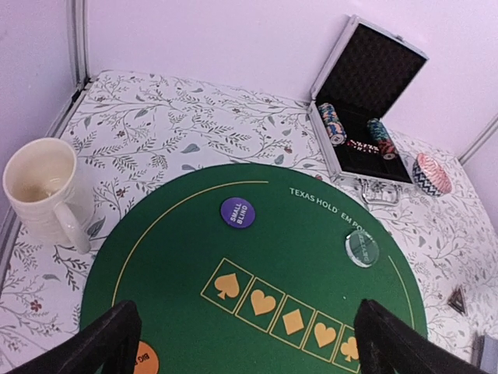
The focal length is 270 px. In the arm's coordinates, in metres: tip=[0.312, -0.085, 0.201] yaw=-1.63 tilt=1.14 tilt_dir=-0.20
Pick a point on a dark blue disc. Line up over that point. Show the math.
Dark blue disc: at (236, 213)
Where the gripper would land: (193, 344)
Gap right in the picture ≈ 0.042 m
Gap up in the picture ≈ 0.171 m
Picture right, in the arm's axes = (cos(yaw), sin(yaw)) = (cos(-1.63), sin(-1.63)) = (-0.059, -0.998)
Picture up, in the arm's axes = (-sin(yaw), cos(yaw)) = (0.998, -0.059)
Move = gap right * picture right + gap up * picture up = 0.042 * (-0.059, -0.998) + 0.171 * (0.998, -0.059) = (0.168, -0.052) m
Goal = tip + move = (0.312, -0.085) + (0.168, -0.052) = (0.480, -0.137) m
Length of the move = sqrt(0.168^2 + (-0.052)^2) = 0.176 m
Lined up to begin with (within 0.02 m)? 0.176 >= 0.02, so no
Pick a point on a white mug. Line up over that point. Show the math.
White mug: at (42, 192)
Where the gripper would land: (193, 344)
Gap right in the picture ≈ -0.215 m
Gap up in the picture ≈ 0.138 m
Picture right, in the arm's axes = (cos(yaw), sin(yaw)) = (cos(-1.63), sin(-1.63)) = (-0.059, -0.998)
Picture up, in the arm's axes = (-sin(yaw), cos(yaw)) = (0.998, -0.059)
Move = gap right * picture right + gap up * picture up = -0.215 * (-0.059, -0.998) + 0.138 * (0.998, -0.059) = (0.150, 0.206) m
Goal = tip + move = (0.312, -0.085) + (0.150, 0.206) = (0.462, 0.121) m
Length of the move = sqrt(0.150^2 + 0.206^2) = 0.255 m
Lined up to begin with (within 0.02 m)? 0.255 >= 0.02, so no
